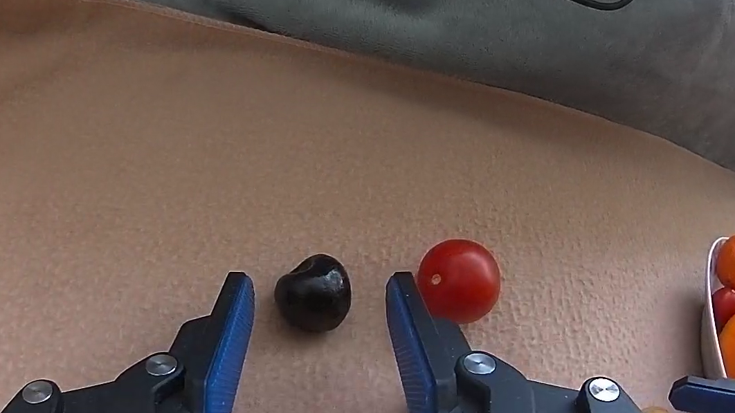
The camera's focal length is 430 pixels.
Is the dark cherry at pixel (x=315, y=293) the wrong answer to 'which is more to the right in this image, the dark cherry at pixel (x=315, y=293) or the red cherry tomato at pixel (x=457, y=274)?'
yes
Starting at the middle of the photo, does the path to the peach cloth at pixel (x=84, y=155) head towards or away from the left border?
towards
Would lifting the peach cloth at pixel (x=84, y=155) straight up in the picture leave it on the left side of the image?
yes
Told to pick the object farther left in the photo, which should the robot choose: the dark cherry at pixel (x=315, y=293) or the red cherry tomato at pixel (x=457, y=274)?
the dark cherry
